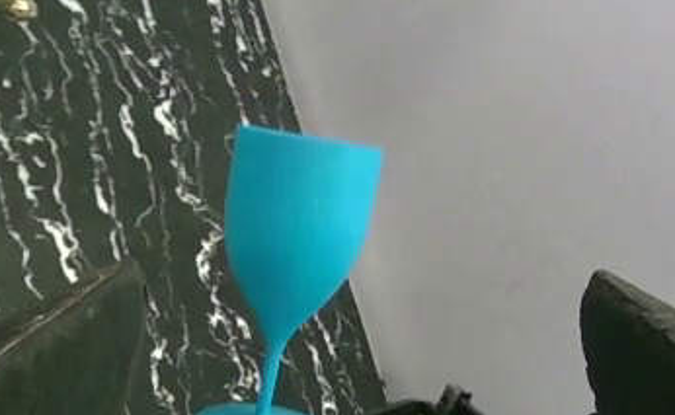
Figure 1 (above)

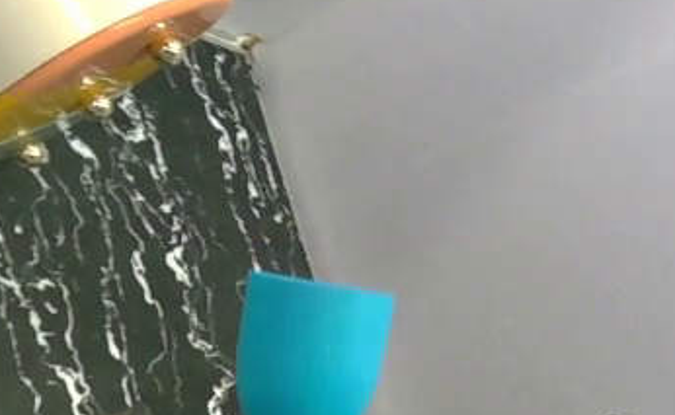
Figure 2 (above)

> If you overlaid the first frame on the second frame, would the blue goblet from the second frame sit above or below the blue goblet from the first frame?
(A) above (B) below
B
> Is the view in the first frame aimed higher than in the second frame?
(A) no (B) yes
A
